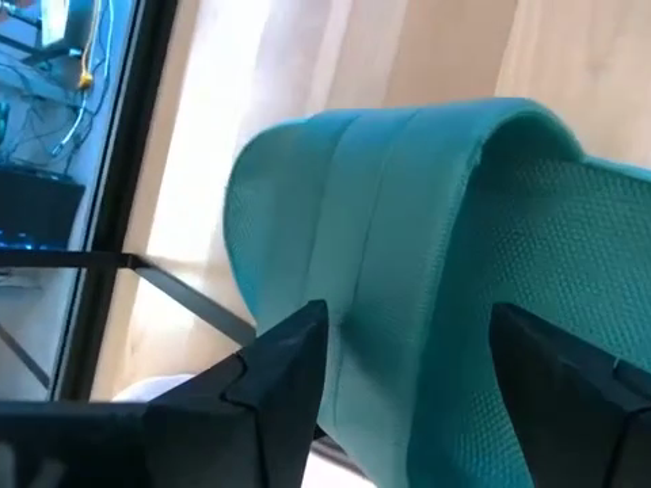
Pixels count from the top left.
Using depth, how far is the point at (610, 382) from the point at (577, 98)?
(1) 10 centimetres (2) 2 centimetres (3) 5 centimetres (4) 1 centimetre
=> 1
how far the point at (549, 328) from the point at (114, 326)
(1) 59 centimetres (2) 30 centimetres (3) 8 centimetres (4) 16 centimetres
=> 2
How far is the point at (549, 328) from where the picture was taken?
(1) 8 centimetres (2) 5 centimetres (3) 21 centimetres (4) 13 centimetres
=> 1
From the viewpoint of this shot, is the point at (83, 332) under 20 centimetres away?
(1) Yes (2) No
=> 2
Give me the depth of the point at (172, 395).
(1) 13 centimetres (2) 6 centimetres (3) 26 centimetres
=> 2
